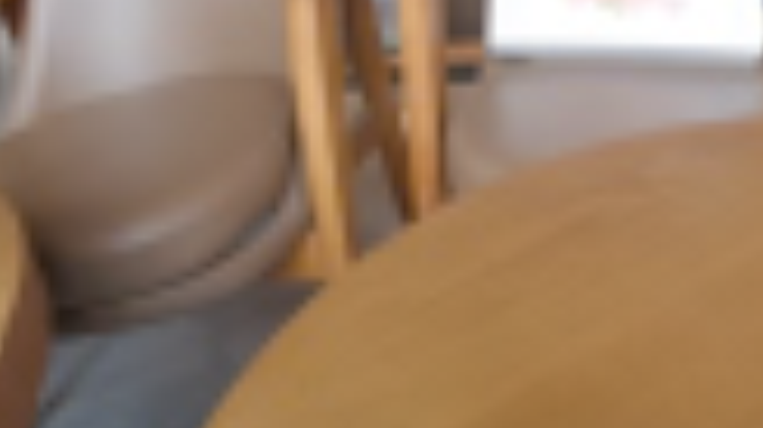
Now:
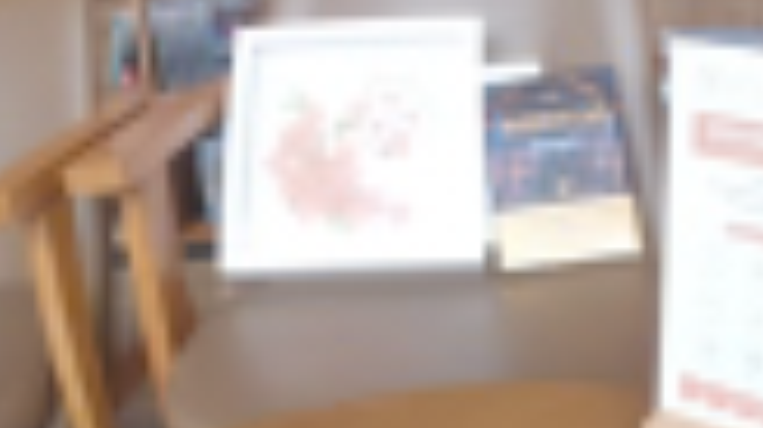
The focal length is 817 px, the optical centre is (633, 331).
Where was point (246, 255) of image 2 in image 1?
[515, 30]
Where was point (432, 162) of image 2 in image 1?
out of view
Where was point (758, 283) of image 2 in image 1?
out of view
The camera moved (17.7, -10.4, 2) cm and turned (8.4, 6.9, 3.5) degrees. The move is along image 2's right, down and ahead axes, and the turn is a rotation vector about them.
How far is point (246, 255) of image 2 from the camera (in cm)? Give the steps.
Same point in image 1: (515, 30)
Lens distortion: too large to triangulate
Depth ≈ 81.3 cm
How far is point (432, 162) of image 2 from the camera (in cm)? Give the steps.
Same point in image 1: out of view, so can't triangulate
Depth ≈ 87.0 cm
